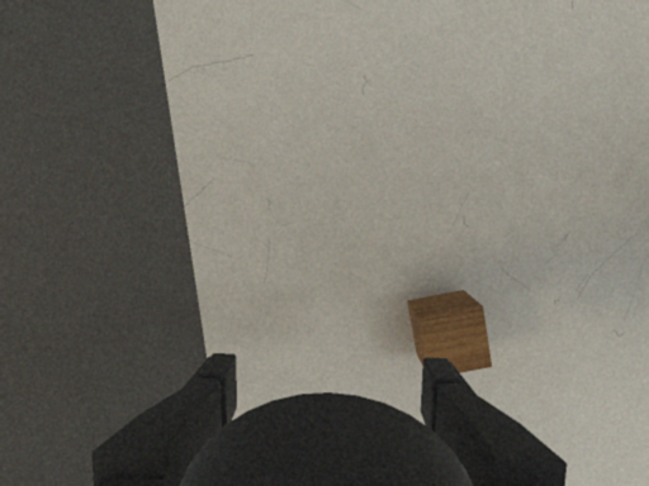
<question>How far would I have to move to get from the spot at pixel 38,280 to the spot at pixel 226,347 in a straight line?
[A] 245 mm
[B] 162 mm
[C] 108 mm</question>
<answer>C</answer>
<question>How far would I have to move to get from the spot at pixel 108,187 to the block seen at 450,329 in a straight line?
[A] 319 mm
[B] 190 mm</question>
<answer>B</answer>
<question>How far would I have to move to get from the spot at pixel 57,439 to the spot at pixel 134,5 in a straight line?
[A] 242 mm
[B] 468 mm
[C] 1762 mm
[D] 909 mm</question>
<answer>A</answer>
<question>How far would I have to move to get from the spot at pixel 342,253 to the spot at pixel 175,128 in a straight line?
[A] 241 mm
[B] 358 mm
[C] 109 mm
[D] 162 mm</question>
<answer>C</answer>
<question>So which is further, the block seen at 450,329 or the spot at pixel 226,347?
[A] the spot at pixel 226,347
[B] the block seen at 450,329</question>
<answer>A</answer>
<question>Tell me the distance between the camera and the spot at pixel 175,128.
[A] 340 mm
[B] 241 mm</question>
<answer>B</answer>
